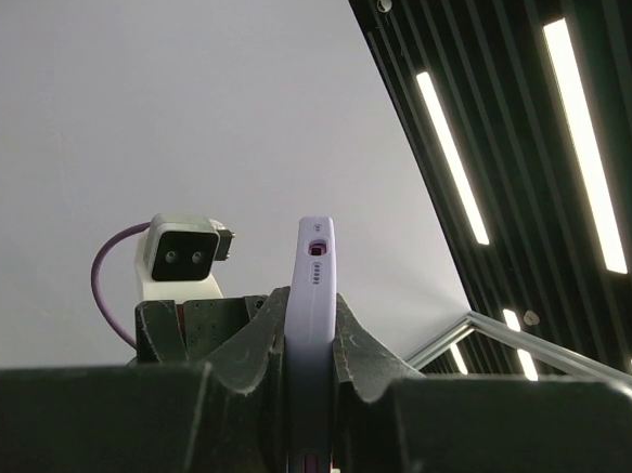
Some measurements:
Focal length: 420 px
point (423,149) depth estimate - 9 ft.
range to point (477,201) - 9 ft.
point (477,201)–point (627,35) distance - 4 ft.
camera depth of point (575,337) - 8 ft.
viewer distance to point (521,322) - 9 ft.
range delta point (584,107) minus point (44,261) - 3 ft.
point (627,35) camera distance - 5 ft.
